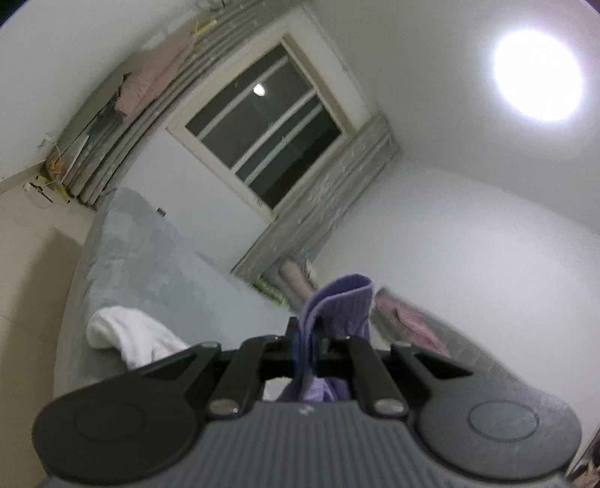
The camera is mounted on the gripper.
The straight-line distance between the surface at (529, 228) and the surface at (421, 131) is 5.1 ft.
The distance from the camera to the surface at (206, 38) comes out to 5.1 ft.
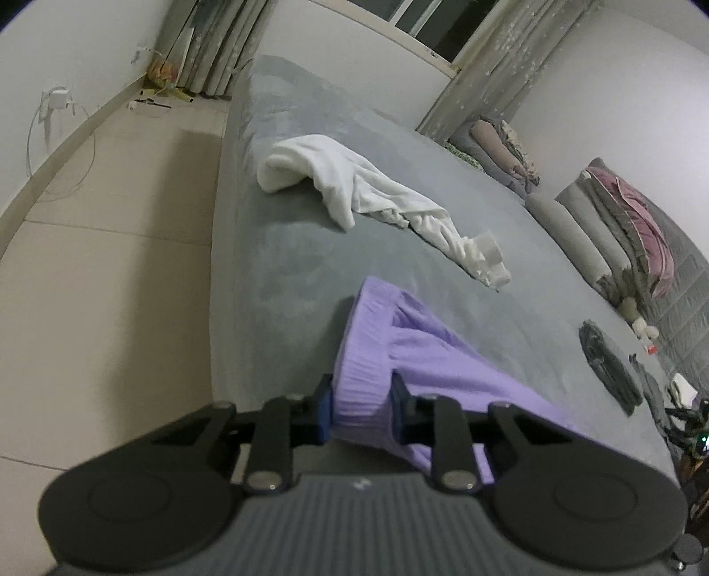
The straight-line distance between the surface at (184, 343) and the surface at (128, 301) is 0.6 ft.
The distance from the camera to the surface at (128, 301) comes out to 2.0 ft.
